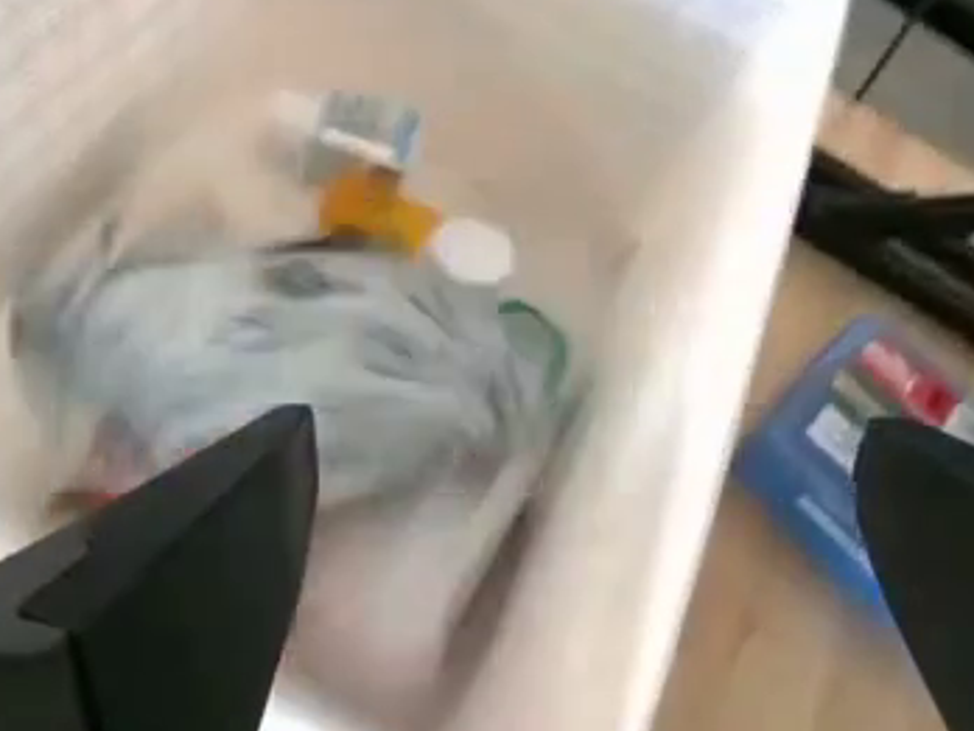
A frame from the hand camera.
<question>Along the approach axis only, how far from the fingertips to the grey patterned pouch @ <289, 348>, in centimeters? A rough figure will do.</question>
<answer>18 centimeters</answer>
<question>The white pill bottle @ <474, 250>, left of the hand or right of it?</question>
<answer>Left</answer>
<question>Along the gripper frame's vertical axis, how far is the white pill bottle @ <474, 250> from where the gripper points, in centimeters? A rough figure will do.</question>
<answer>Down by 7 centimeters</answer>
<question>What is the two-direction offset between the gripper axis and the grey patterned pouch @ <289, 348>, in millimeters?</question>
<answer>Left by 84 millimeters, down by 68 millimeters</answer>
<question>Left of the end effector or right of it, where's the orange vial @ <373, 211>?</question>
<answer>Left</answer>
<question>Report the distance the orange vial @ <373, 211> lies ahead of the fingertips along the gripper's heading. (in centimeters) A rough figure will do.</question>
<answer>34 centimeters</answer>
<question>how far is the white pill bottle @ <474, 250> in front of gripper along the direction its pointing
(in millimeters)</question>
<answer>293 millimeters</answer>
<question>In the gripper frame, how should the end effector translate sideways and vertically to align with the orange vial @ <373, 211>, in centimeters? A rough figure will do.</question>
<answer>Left by 8 centimeters, down by 6 centimeters</answer>
